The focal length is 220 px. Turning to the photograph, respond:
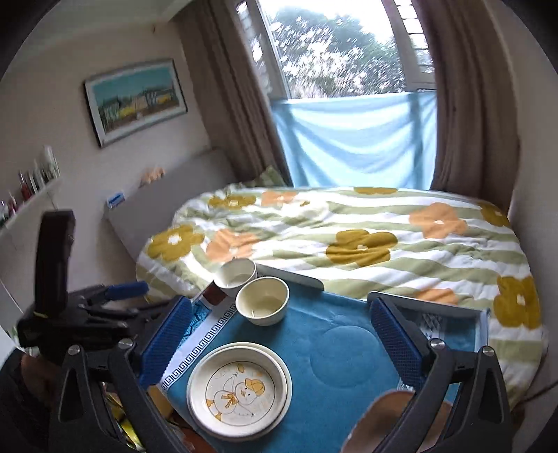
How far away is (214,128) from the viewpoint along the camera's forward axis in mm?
1585

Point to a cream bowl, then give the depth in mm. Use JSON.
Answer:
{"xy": [262, 299], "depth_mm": 482}

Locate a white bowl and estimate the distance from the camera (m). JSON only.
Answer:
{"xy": [235, 272], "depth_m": 0.580}

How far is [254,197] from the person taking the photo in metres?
1.447

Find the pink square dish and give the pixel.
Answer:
[390, 418]

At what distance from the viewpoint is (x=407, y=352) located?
70 mm

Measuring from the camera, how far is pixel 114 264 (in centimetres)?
104.9

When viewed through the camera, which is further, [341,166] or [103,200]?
[341,166]

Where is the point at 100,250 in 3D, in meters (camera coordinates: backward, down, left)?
(-0.966, 0.082, 1.084)

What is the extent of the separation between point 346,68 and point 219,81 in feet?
3.194

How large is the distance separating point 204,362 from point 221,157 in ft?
5.471

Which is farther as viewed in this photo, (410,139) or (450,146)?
(410,139)

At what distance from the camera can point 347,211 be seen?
107.7 cm

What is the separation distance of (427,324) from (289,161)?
1.613 meters

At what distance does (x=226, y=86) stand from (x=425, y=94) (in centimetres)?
139.5

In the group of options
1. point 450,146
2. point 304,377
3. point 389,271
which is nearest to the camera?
point 304,377

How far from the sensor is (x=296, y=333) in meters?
0.407

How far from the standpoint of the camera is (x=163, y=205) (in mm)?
1265

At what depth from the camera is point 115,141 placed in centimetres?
99.3

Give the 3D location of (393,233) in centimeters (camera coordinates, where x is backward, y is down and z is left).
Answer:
(-83.1, -1.4, -49.1)
